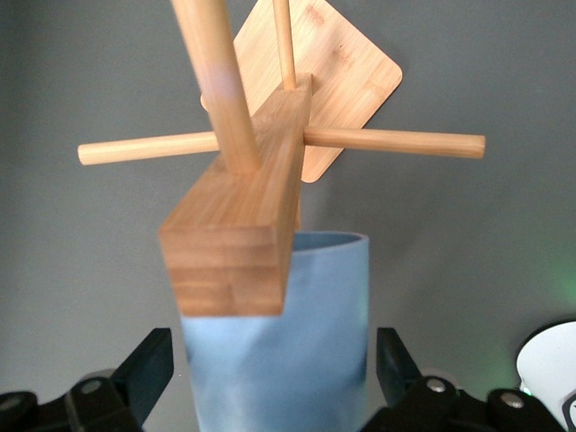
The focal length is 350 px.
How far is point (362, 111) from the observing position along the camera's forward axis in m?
0.377

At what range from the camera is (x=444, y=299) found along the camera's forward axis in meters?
0.490

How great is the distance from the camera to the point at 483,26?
33.9cm

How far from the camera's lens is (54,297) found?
1.808 feet

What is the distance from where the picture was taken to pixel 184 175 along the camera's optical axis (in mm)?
438

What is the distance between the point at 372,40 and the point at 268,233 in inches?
13.62

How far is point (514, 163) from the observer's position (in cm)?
39.6

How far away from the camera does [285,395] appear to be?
0.112 m

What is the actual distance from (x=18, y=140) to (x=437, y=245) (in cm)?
55.1

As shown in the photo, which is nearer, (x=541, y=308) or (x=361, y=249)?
(x=361, y=249)

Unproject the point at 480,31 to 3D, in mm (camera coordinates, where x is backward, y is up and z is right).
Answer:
(-341, 184, 188)

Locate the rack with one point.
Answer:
(247, 216)

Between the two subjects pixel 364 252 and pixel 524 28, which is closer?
pixel 364 252

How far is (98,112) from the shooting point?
41.0cm

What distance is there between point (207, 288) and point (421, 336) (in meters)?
0.520

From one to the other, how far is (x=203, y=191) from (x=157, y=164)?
0.376 metres

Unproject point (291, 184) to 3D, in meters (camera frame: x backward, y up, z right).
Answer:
(-0.108, 0.010, 0.000)

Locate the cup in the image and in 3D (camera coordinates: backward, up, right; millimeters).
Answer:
[279,341], at (-109, -39, -3)

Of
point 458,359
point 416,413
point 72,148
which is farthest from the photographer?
point 458,359
